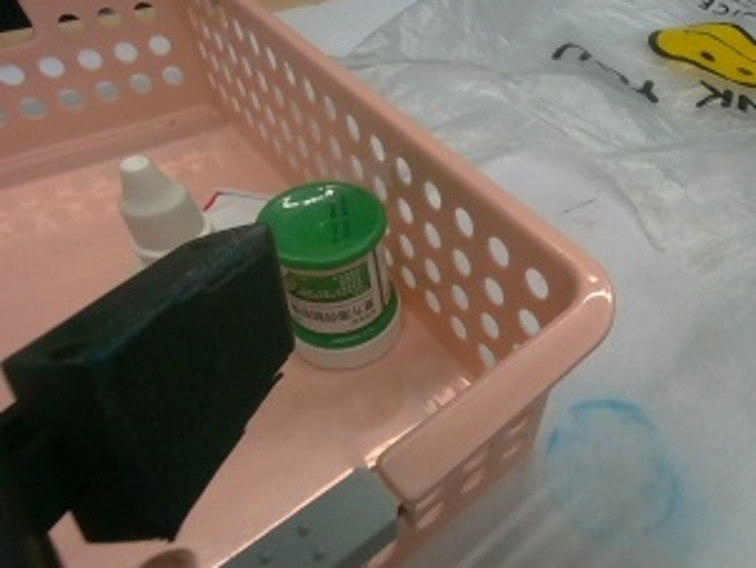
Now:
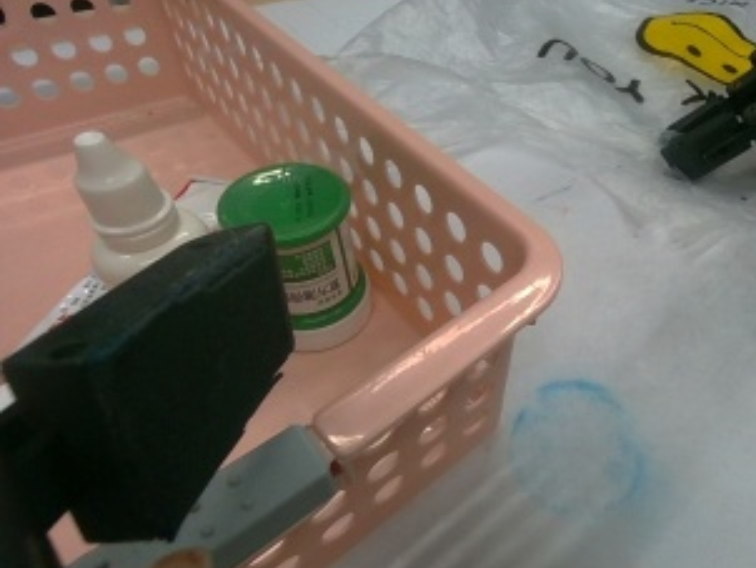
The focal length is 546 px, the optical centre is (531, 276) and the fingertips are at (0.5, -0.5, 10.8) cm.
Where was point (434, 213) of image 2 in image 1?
[475, 237]
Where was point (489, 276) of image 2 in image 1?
[532, 302]
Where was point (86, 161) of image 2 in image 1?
[131, 186]
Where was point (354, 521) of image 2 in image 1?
[396, 548]
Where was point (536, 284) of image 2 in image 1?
[590, 319]
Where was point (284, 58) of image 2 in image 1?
[316, 74]
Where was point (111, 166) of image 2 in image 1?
[156, 191]
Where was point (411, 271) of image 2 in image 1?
[446, 291]
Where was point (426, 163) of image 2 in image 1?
[468, 186]
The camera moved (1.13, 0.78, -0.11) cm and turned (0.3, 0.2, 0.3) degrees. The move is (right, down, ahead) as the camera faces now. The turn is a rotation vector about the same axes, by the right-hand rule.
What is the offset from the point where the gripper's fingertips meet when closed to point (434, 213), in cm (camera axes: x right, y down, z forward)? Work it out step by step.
Same point in image 1: (475, 237)
Lens distortion: small
Corrected for the turn = (475, 237) rotated by (-0.3, -0.2, -0.3) degrees = (473, 240)
Shift in x = 473 - 434 = 39 px
Pixels from centre = 473 - 531 = -58 px
Depth = (focal length * move right - pixels from centre * move ahead) / shift = (546 * 1.13 - (-58) * (-0.11)) / 39 = (616.98 - 6.38) / 39 = 610.6 / 39 = 15.7 cm
Right of the camera = (x - centre x) * depth / focal length = (434 - 531) * 15.7 / 546 = -2.8 cm
Down from the camera = (y - centre y) * depth / focal length = (213 - 276) * 15.7 / 546 = -1.8 cm
Offset = (right, down, depth) - fingertips = (-2.8, -1.8, 15.7) - (0.5, -0.5, 10.8) = (-3.3, -1.3, 4.9) cm
Between the fingers? no
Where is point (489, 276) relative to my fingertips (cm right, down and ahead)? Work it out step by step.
Same point in image 1: (532, 302)
Lens distortion: small
Corrected for the turn = (532, 302) rotated by (-0.3, -0.2, -0.3) degrees = (530, 305)
Shift in x = 530 - 489 = 41 px
Pixels from centre = 530 - 531 = -1 px
Depth = (focal length * move right - pixels from centre * move ahead) / shift = (546 * 1.13 - (-1) * (-0.11)) / 41 = (616.98 - 0.11) / 41 = 616.87 / 41 = 15.0 cm
Right of the camera = (x - centre x) * depth / focal length = (489 - 531) * 15.0 / 546 = -1.2 cm
Down from the camera = (y - centre y) * depth / focal length = (276 - 276) * 15.0 / 546 = 0.0 cm
Offset = (right, down, depth) - fingertips = (-1.2, 0.0, 15.0) - (0.5, -0.5, 10.8) = (-1.7, 0.5, 4.2) cm
Between the fingers? no
